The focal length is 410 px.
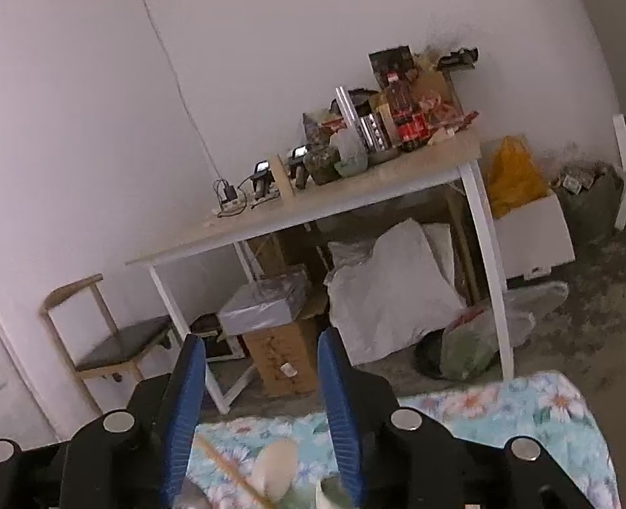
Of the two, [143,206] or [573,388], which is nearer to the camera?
[573,388]

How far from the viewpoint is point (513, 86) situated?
179.4 centimetres

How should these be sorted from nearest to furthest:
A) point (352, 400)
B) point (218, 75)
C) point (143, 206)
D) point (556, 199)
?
point (352, 400), point (556, 199), point (143, 206), point (218, 75)

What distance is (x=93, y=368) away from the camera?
1.382 metres

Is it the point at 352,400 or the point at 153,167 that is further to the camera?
the point at 153,167

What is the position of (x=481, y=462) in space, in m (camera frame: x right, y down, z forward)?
(0.036, 0.043, 0.072)

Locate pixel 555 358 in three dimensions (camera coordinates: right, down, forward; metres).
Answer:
(0.795, 0.332, 1.128)

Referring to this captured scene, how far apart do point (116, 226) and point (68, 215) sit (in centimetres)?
27.9

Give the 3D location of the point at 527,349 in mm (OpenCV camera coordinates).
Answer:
(738, 320, 1231)

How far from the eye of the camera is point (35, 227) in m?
1.547

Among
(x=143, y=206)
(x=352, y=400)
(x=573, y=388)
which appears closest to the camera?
(x=352, y=400)

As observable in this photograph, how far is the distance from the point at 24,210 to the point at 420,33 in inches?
84.39

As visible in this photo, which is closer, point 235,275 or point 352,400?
point 352,400

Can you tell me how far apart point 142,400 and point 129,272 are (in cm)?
205.2

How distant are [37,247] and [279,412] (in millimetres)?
1275

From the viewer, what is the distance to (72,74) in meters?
1.837

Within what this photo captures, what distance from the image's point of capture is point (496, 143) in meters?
1.923

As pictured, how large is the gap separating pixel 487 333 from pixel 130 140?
6.753ft

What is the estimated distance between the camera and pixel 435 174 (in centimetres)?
92.9

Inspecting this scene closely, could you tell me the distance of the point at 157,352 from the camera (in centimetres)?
198.2

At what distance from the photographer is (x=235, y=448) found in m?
0.514

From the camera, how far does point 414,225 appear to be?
159.9 cm

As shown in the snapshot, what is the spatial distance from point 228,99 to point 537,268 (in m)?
2.023
